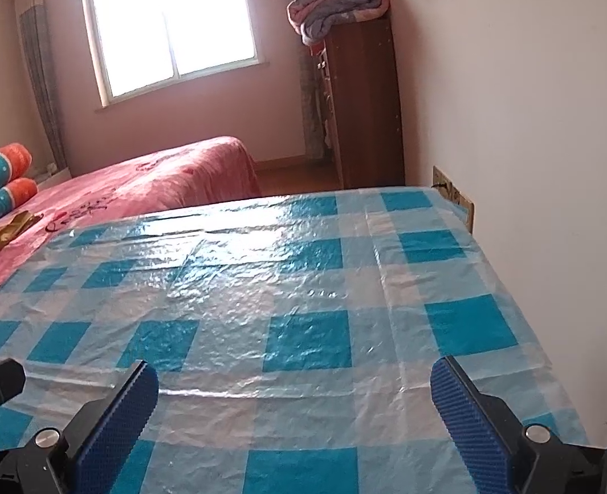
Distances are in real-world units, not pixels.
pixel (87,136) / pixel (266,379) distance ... 3230 mm
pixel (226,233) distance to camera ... 394 mm
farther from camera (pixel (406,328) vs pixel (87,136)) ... pixel (87,136)
